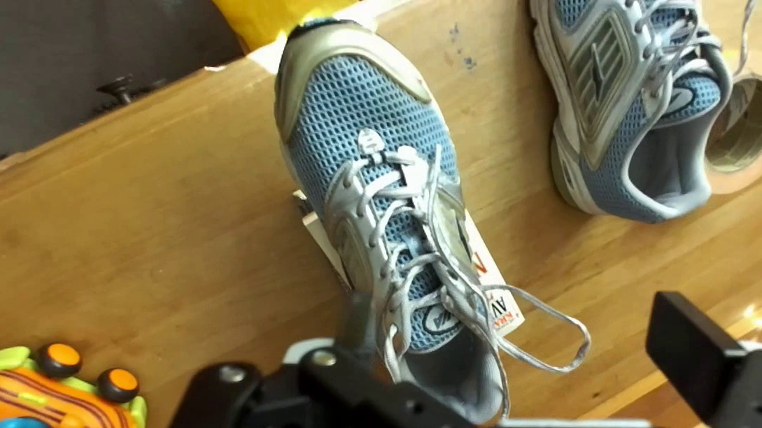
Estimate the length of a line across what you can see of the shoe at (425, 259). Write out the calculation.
Physical size ≈ 23.2 cm
Endpoints: (285, 44), (505, 382)
Size in the image = √((505 - 285)² + (382 - 44)²) = 403 px
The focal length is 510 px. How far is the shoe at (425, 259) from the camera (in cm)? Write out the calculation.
Distance from the camera = focal length · physical size / size in the image = 510 · 23.2 / 403 = 29.4 cm
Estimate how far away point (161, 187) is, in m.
0.358
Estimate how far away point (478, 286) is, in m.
0.293
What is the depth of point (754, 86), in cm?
43.5
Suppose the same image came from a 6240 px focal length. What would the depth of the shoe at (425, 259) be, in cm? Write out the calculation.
Distance from the camera = focal length · physical size / size in the image = 6240 · 23.2 / 403 = 359.2 cm
